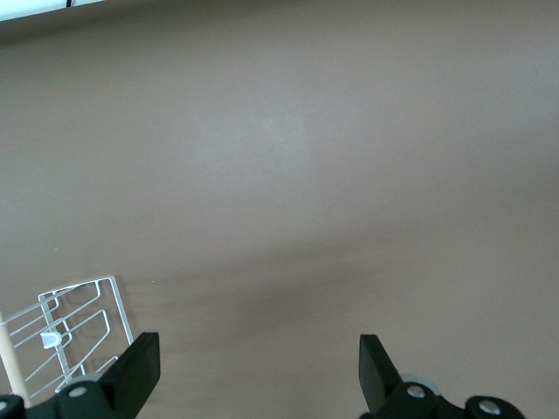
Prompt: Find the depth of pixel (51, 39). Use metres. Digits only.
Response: 0.543

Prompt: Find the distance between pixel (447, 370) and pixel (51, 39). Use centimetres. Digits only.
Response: 88.0

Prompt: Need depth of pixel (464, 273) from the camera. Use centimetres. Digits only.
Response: 58.9

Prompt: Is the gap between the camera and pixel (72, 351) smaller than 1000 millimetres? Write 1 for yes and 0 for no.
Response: 1

